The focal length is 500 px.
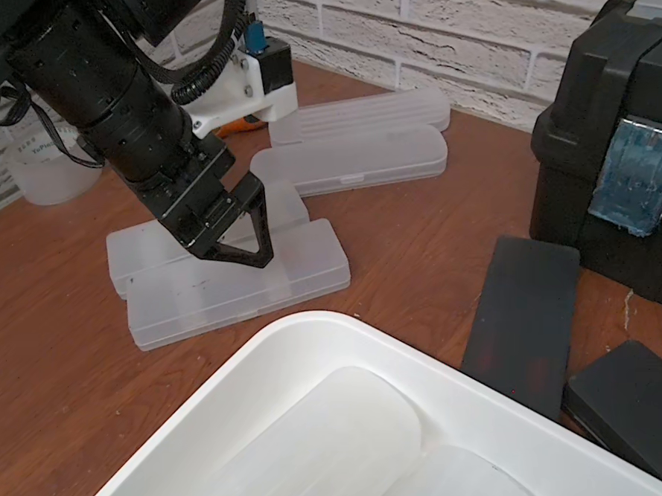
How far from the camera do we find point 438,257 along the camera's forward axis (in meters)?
0.47

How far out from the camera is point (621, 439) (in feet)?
1.01

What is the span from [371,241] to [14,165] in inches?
16.89

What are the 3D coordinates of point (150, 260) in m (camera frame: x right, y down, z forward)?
(-0.172, 0.013, 0.476)

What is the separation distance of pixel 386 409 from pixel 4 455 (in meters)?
0.30

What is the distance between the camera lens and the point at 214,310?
429 mm

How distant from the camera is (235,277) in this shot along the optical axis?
1.483 ft

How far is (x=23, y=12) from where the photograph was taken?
0.27 m

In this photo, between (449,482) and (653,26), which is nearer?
(449,482)

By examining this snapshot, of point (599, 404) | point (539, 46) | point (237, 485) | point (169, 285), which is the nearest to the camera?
point (237, 485)

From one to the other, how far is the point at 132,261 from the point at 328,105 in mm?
322

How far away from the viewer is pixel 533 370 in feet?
1.14

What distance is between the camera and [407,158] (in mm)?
573

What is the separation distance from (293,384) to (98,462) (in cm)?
16.0

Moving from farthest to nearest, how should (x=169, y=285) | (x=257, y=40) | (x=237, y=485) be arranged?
(x=169, y=285) > (x=257, y=40) > (x=237, y=485)

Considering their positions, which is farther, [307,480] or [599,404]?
[599,404]

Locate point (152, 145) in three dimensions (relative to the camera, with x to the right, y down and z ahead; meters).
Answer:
(-0.118, -0.061, 0.339)

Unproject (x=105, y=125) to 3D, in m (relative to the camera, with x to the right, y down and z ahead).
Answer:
(-0.140, -0.069, 0.320)

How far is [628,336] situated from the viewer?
38.7 centimetres

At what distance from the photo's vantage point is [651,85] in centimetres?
33.6

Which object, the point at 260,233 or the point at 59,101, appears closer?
the point at 59,101

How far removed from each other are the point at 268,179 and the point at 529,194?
27.4 cm

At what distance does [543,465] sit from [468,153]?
381 millimetres
